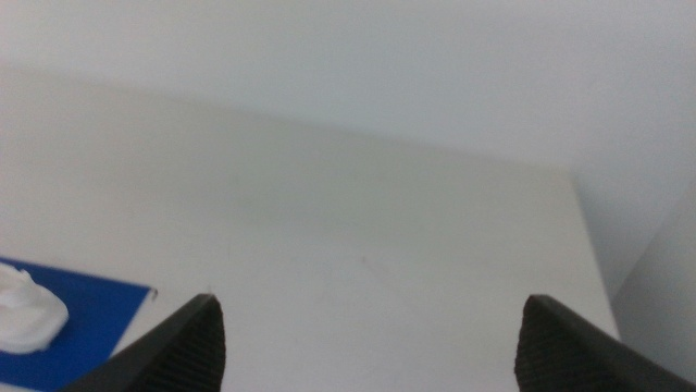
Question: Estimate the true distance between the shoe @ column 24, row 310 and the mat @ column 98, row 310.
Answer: The straight-line distance between the shoe @ column 24, row 310 and the mat @ column 98, row 310 is 4.9 cm.

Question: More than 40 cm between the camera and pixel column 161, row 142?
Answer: Yes.

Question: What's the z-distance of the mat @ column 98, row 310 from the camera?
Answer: The camera's distance to the mat @ column 98, row 310 comes out to 38.1 cm.

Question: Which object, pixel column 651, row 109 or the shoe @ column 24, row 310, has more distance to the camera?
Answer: Of pixel column 651, row 109 and the shoe @ column 24, row 310, the one with the larger depth is pixel column 651, row 109.

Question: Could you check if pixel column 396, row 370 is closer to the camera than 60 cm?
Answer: Yes.

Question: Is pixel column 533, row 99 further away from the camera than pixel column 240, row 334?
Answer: Yes.

